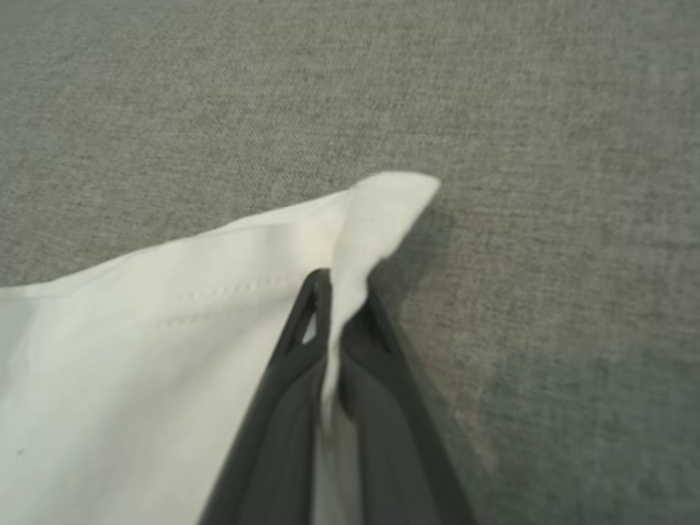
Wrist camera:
Query: Can you tell how far the white sleeve seen at (139,378) is from the camera? Use a full sentence.
Result: The camera depth at the white sleeve seen at (139,378) is 4.0 inches.
Query: How far into the scene is the spot at (130,103), counting from the camera? Use a full sentence.
Result: Along the camera's viewing axis, the spot at (130,103) is 5.4 inches out.
Query: What's the camera depth reading for the spot at (170,157)? Use a full sentence.
Result: The distance between the lens and the spot at (170,157) is 4.9 inches.
Query: What's the range from the camera to the spot at (97,141)? Use a full sentence.
Result: The picture puts the spot at (97,141) at a depth of 5.3 inches.
Query: Tell me the distance between the spot at (283,78) and the white sleeve seen at (139,378). Use a full sentence.
Result: The real-world distance between the spot at (283,78) and the white sleeve seen at (139,378) is approximately 3.3 inches.
